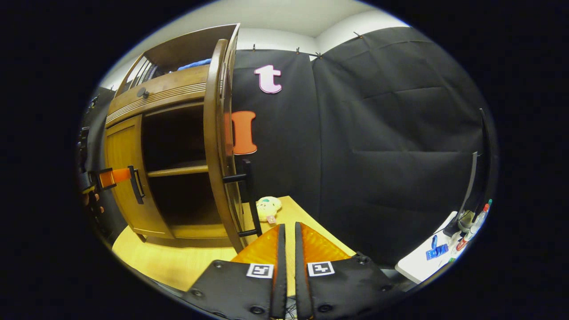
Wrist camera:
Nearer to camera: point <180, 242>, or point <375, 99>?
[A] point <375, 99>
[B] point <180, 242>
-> B
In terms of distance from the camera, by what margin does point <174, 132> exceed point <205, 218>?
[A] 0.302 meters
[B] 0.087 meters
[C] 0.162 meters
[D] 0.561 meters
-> B
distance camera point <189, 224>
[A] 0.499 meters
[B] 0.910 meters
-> A
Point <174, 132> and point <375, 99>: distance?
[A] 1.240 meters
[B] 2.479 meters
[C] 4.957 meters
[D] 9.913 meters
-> A
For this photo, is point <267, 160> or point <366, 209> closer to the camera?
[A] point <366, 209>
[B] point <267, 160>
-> A
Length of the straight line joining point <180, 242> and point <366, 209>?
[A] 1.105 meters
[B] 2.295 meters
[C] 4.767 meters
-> A
